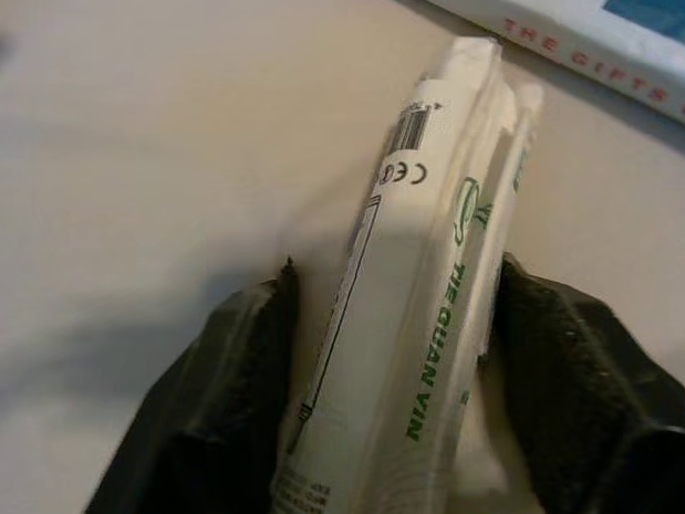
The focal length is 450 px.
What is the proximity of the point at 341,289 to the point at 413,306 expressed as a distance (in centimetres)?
1.5

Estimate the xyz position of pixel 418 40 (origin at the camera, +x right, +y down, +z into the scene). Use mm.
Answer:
(21, -60, 122)

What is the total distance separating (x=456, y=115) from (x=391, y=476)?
0.072 m

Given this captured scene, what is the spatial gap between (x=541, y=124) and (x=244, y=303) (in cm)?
8.4

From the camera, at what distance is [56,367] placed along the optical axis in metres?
0.104

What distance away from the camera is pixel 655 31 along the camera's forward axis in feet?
0.317

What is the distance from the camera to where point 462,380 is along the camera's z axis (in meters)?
0.082

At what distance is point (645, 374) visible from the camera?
0.199 ft

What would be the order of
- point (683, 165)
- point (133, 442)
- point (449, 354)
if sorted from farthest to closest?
1. point (683, 165)
2. point (449, 354)
3. point (133, 442)

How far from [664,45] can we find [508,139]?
0.038 metres

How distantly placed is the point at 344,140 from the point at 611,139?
2.56 inches

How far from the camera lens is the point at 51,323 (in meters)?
0.108

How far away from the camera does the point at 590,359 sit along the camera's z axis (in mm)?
64

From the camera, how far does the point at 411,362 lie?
0.257ft

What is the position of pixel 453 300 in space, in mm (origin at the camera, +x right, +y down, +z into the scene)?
(21, 8, 84)

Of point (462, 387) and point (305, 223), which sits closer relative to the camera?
point (462, 387)

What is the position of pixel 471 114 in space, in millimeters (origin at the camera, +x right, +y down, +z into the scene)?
(28, -31, 96)

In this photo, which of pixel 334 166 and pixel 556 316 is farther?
pixel 334 166

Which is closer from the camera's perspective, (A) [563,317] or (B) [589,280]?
(A) [563,317]

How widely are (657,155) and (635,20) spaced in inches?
1.20

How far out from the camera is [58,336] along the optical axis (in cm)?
10.6

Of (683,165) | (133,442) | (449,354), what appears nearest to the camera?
(133,442)

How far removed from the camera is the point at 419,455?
76mm
